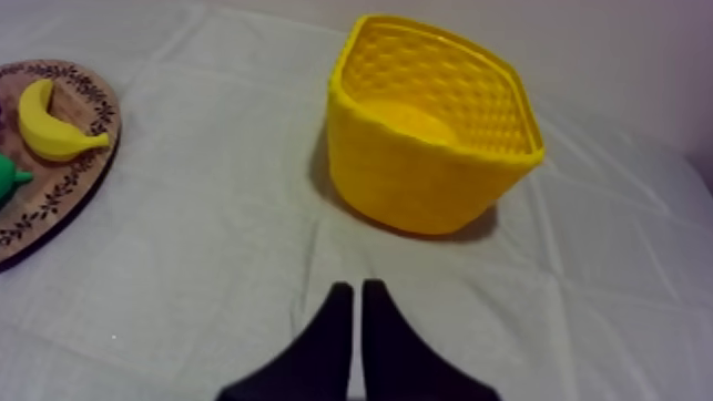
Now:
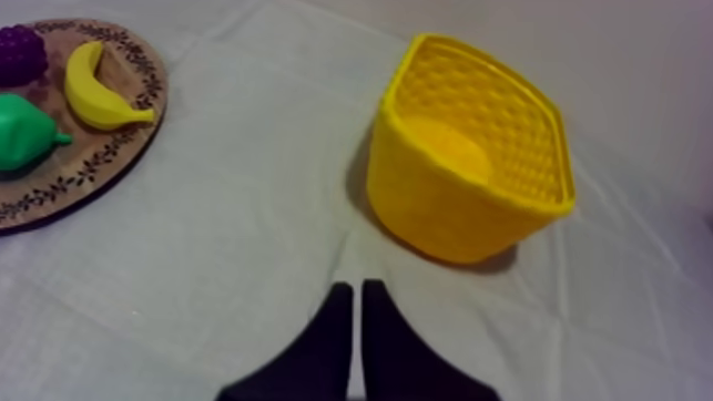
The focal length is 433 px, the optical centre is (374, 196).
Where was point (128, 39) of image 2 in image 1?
[76, 72]
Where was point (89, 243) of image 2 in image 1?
[60, 274]
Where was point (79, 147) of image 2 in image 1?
[40, 183]
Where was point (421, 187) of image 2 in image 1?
[383, 160]
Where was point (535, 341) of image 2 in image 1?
[532, 302]
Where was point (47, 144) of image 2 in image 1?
[8, 185]
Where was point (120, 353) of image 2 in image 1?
[105, 380]
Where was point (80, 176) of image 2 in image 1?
[43, 210]
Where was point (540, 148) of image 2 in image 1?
[502, 109]
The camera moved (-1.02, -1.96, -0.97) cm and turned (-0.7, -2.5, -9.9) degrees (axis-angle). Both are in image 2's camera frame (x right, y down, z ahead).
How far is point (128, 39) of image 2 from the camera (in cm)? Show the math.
Same point in image 1: (76, 72)
Lens distortion: too large to triangulate
Depth by eye: about 39.9 cm
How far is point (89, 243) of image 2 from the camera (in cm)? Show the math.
Same point in image 1: (60, 274)
Lens distortion: too large to triangulate
Depth by eye: about 26.3 cm
